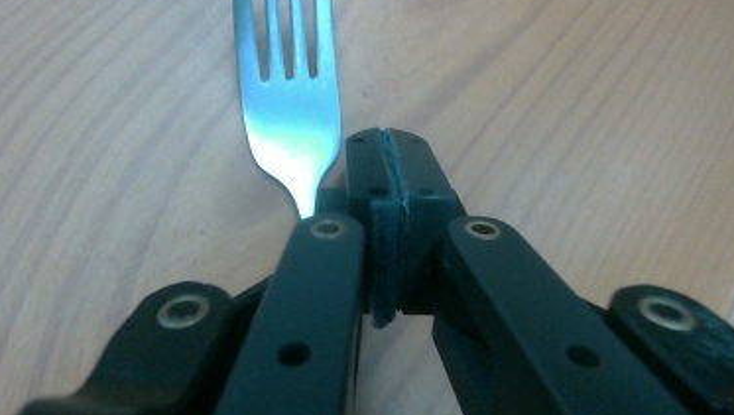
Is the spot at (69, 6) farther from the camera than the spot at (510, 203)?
No.

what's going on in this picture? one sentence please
a closed black robot gripper is over a light wood-grain surface, with a shiny metal fork lying just beside its fingertips.

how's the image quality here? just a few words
a bit soft and grainy

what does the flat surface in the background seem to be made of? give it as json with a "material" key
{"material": "wood or wood-look laminate"}

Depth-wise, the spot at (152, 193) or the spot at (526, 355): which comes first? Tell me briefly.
It's the spot at (526, 355).

